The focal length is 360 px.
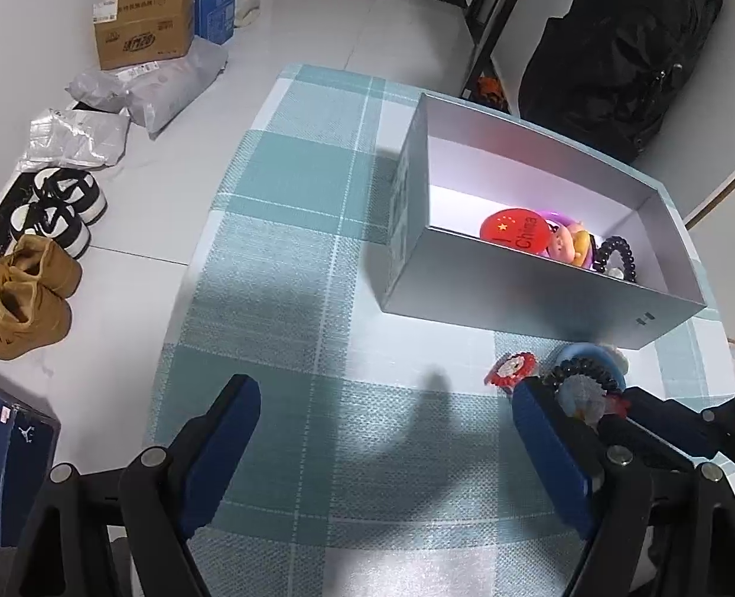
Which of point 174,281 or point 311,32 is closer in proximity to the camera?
point 174,281

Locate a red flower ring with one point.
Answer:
(510, 370)

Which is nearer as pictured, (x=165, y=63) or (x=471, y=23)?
(x=165, y=63)

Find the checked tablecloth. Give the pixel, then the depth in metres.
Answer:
[291, 252], 0.176 metres

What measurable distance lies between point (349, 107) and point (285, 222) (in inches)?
4.82

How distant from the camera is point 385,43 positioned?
46.89 inches

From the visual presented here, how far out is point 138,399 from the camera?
49.3 centimetres

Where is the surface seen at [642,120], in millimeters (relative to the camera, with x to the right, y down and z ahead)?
(389, -251, 361)

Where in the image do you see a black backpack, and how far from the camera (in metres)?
[628, 45], 0.294 metres

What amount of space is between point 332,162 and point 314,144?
0.065 feet

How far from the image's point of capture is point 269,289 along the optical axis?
16.4cm

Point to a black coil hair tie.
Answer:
(616, 255)

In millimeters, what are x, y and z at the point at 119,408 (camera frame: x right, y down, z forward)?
(-410, 182, 478)

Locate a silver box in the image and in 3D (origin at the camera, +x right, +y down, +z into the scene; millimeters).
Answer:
[539,293], at (74, -2, 144)

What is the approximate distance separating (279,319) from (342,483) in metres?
0.075

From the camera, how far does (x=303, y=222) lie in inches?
7.31

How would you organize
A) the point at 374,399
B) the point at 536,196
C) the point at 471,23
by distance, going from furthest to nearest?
the point at 471,23 → the point at 536,196 → the point at 374,399

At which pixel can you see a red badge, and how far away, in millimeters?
(516, 231), 198 millimeters

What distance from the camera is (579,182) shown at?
0.649 feet

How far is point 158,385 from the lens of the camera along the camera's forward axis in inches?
5.19

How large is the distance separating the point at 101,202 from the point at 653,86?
3.259 feet

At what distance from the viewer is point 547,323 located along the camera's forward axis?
0.549ft

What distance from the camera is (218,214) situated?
176 millimetres
